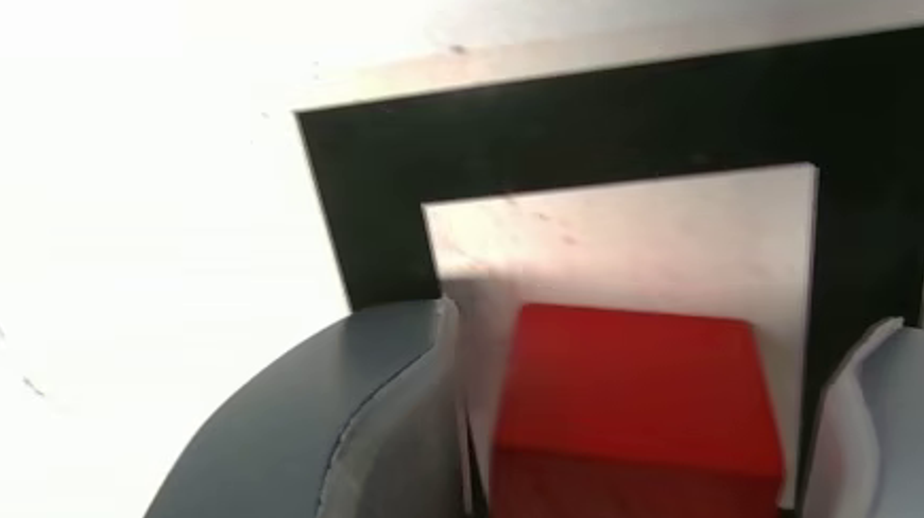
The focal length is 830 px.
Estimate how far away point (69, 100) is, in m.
0.140
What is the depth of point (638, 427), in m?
0.117
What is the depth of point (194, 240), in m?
0.151
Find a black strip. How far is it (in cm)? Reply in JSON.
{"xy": [852, 107], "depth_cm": 11.9}
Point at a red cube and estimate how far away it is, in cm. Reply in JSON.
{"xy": [636, 446], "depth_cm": 11.5}
